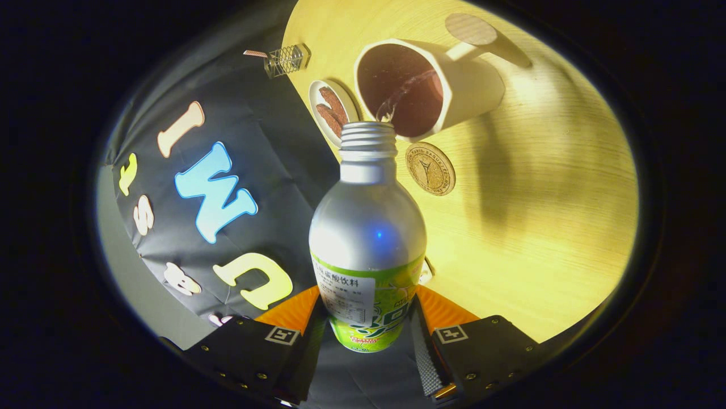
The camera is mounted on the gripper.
Q: How far does pixel (346, 293) lie from the point of view of this shot?
A) 14.3 centimeters B) 5.1 centimeters C) 8.5 centimeters D) 23.9 centimeters
A: C
Q: i need the depth for pixel (349, 310)
A) 19.0 centimeters B) 27.4 centimeters C) 9.1 centimeters D) 13.2 centimeters
A: C
Q: Find the depth of pixel (247, 217).
A) 119.6 centimeters B) 56.1 centimeters C) 26.3 centimeters D) 12.4 centimeters
A: B
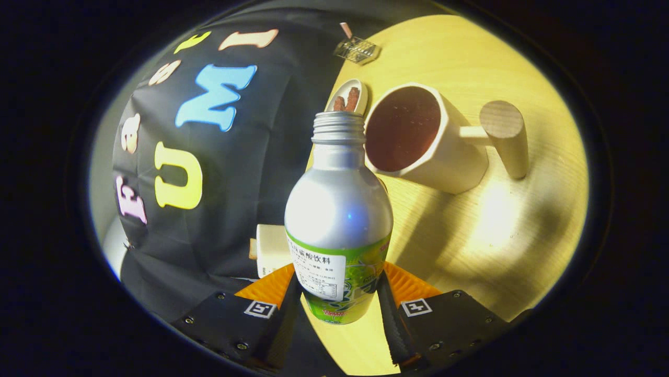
Q: How far does the bottle @ (338, 220) lie from the point of view of this shot?
A) 5.1 centimeters B) 2.3 centimeters C) 3.4 centimeters D) 7.5 centimeters
A: D
Q: i need the depth for the pale block @ (271, 250)
A) 37.8 centimeters B) 100.5 centimeters C) 23.2 centimeters D) 61.7 centimeters
A: A
Q: Find the depth of pixel (388, 279).
A) 7.1 centimeters B) 10.7 centimeters
A: B
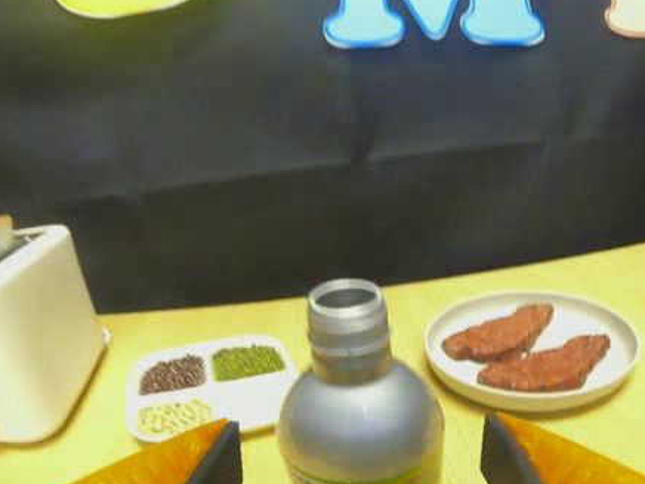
Q: How far does pixel (268, 58) lie from the point of view of this shot?
A) 33.6 centimeters B) 55.5 centimeters
A: B
Q: i need the depth for pixel (426, 33)
A) 113.6 centimeters B) 56.9 centimeters C) 14.3 centimeters D) 28.5 centimeters
A: B
Q: Find the depth of pixel (394, 125).
A) 59.8 centimeters B) 28.7 centimeters C) 13.8 centimeters
A: A
